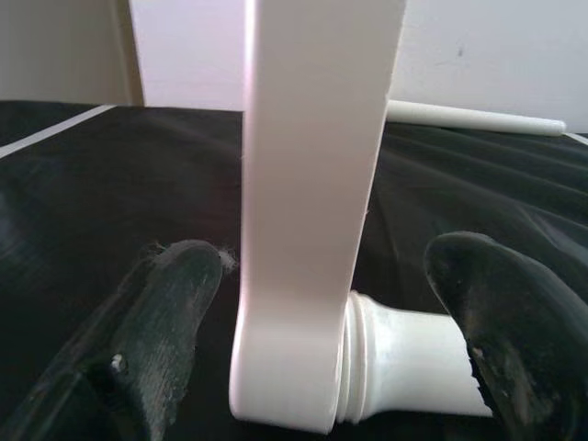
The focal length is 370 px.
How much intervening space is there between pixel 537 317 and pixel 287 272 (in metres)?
0.063

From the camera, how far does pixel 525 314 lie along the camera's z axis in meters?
0.066

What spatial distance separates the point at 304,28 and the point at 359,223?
0.164 feet

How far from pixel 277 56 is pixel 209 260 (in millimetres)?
51

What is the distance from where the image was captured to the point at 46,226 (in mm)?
304

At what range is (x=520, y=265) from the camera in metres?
0.072

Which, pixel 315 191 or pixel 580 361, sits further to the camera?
pixel 315 191

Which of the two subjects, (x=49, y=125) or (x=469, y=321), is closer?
(x=469, y=321)

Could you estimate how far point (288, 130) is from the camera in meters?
0.088

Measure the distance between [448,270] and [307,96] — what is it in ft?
0.180

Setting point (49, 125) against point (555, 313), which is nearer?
point (555, 313)

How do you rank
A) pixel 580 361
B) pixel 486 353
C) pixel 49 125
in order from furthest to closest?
pixel 49 125
pixel 486 353
pixel 580 361

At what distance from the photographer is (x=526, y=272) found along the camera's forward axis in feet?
0.228

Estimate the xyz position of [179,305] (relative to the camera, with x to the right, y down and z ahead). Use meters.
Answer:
(-0.023, 0.018, 0.074)

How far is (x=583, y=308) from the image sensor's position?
0.062 m

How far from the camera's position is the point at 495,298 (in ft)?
0.244

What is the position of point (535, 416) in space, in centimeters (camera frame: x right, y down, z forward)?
(4.2, 3.5, 6.4)

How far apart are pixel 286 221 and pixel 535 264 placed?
5.7 cm

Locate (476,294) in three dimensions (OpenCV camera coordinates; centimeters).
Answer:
(4.0, 1.7, 8.1)

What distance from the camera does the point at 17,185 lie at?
1.217 ft

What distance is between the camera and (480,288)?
8.0 centimetres

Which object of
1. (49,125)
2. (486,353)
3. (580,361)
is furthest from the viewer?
(49,125)
